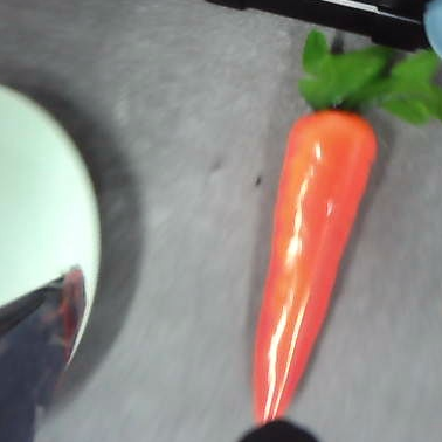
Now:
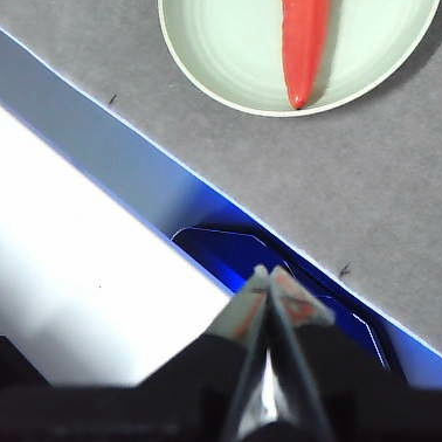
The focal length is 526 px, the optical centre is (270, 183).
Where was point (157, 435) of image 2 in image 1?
on the gripper
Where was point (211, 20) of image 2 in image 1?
out of view
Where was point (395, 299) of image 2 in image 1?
out of view
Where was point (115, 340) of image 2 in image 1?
out of view
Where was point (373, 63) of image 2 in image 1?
hidden
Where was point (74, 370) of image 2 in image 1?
out of view
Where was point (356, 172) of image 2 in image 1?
out of view
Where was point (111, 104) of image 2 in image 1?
out of view
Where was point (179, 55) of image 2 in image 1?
out of view
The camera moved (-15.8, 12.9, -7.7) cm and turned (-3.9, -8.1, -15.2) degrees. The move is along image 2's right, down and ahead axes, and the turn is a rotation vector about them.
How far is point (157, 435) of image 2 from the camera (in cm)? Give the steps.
In image 1: it moves with the camera, so can't triangulate
Depth ≈ 5.3 cm
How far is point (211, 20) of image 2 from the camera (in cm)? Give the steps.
In image 1: out of view, so can't triangulate
Depth ≈ 39.2 cm
